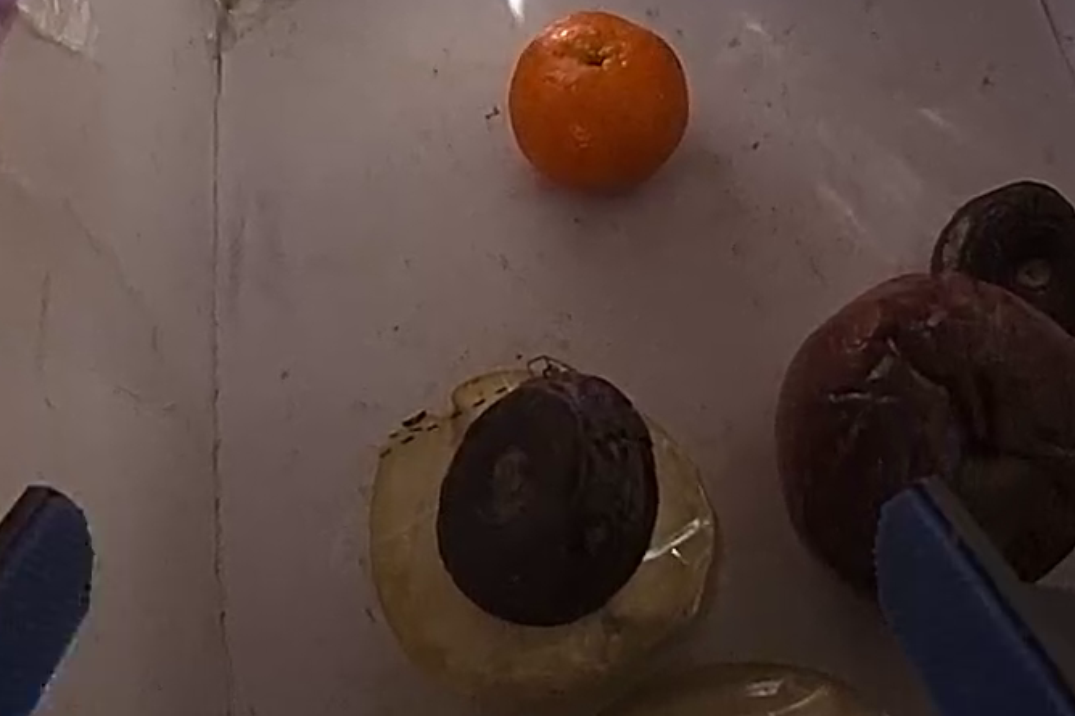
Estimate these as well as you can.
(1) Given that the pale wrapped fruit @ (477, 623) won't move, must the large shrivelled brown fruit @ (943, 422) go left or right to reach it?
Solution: left
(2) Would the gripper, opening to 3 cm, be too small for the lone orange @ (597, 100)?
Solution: yes
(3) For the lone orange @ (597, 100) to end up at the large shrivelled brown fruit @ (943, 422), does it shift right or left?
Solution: right
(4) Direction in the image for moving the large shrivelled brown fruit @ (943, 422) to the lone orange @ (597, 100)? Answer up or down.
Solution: up
